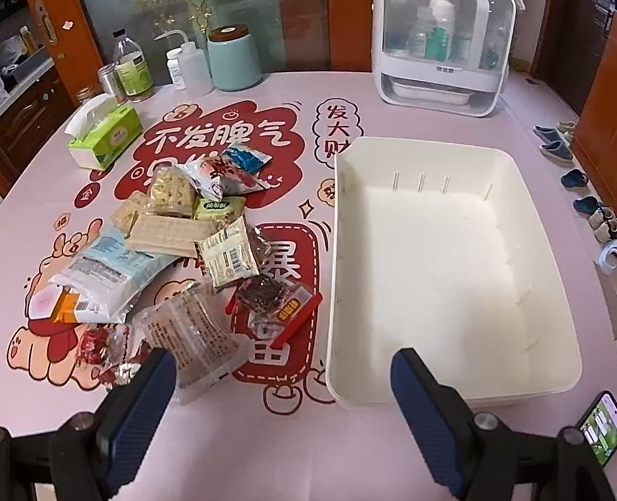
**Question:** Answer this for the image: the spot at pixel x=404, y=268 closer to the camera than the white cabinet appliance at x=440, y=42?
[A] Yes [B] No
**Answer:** A

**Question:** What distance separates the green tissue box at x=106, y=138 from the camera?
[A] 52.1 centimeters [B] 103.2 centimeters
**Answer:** A

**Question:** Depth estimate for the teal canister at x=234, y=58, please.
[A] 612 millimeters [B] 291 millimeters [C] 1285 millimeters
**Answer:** A

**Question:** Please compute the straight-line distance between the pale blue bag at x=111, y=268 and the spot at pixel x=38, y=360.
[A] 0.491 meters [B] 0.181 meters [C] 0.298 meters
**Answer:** B

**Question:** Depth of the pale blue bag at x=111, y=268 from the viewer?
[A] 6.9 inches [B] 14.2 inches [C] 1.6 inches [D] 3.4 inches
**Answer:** B

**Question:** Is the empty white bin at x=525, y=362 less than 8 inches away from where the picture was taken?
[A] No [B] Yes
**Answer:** A

